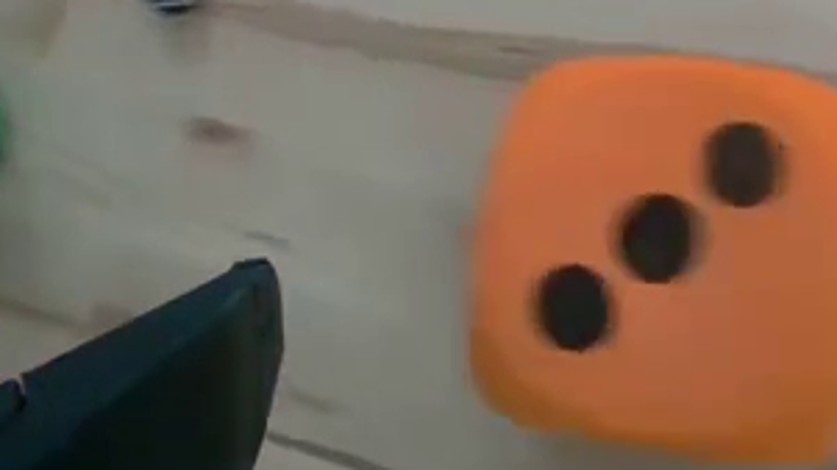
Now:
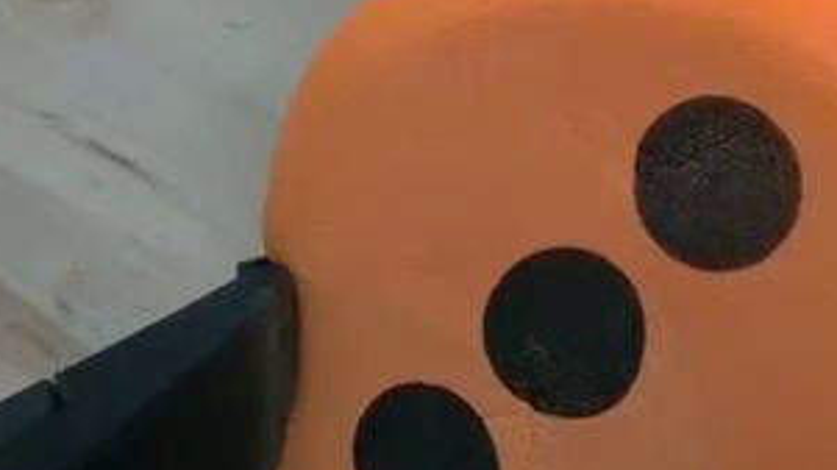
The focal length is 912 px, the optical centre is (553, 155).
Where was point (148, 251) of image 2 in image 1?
[296, 298]
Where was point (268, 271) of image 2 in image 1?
on the gripper
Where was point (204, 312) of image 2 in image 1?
on the gripper
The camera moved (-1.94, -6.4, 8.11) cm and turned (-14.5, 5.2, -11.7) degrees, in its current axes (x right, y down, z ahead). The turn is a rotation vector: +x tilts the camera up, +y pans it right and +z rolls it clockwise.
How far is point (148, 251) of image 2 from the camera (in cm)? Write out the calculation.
In image 1: (296, 298)
Lens distortion: small
With the camera's turn undone = (296, 298) rotated by (14.5, -5.2, 11.7) degrees = (204, 2)
Disparity in y = 2 - 251 = -249 px
Pixels from centre = 2 - 155 = -153 px
Depth = (focal length × move down - pixels from centre × move ahead) / disparity = (912 × (-6.4) - (-153) × 8.11) / (-249) = (-5836.8 - (-1240.83)) / (-249) = -4595.97 / (-249) = 18.5 cm
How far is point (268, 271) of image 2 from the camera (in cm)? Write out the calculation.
In image 1: it moves with the camera, so can't triangulate
Estimated depth ≈ 10.2 cm
